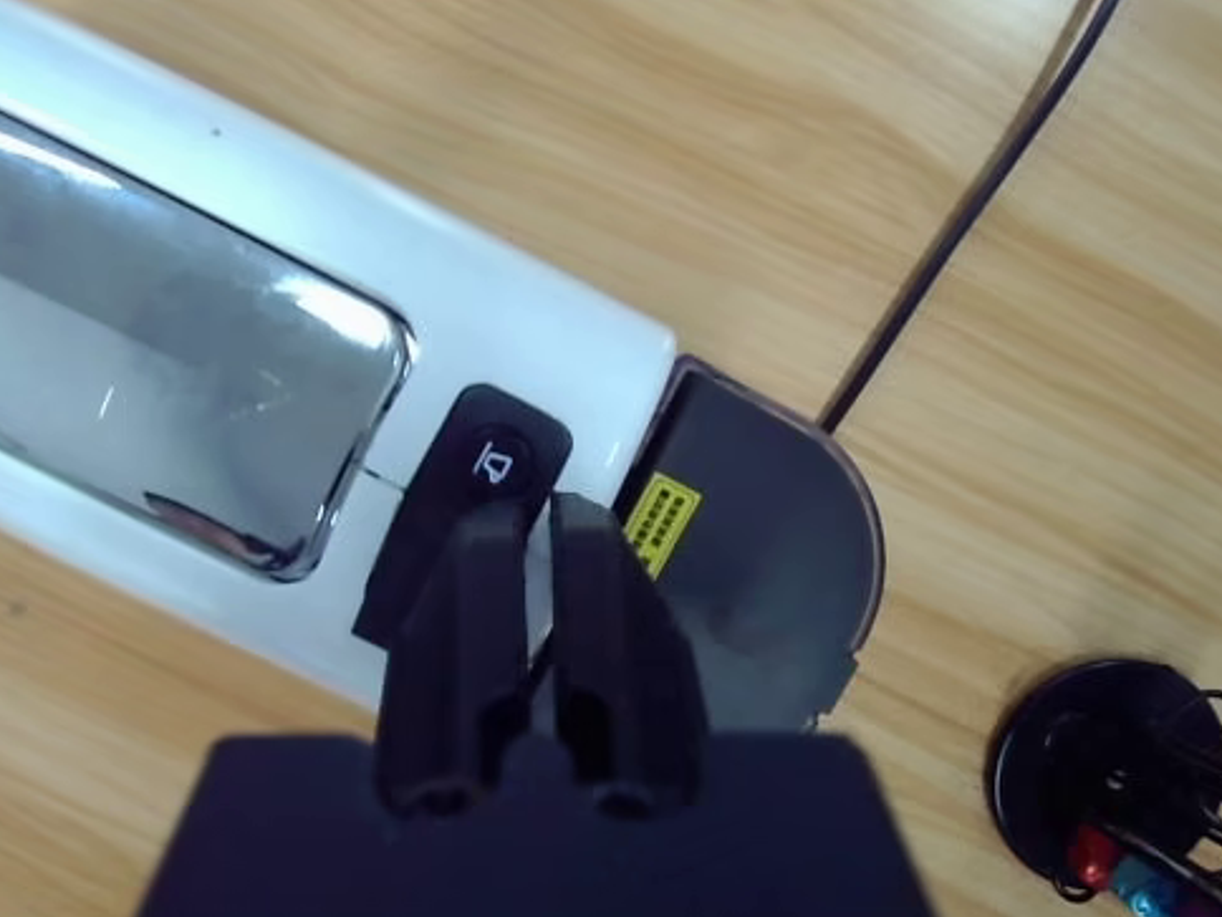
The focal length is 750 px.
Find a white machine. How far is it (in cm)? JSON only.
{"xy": [104, 309], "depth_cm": 12.2}
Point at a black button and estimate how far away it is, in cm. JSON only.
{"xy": [498, 448], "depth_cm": 12.7}
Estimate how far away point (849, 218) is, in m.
0.33
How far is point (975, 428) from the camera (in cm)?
33.4
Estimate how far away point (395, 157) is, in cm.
32.8
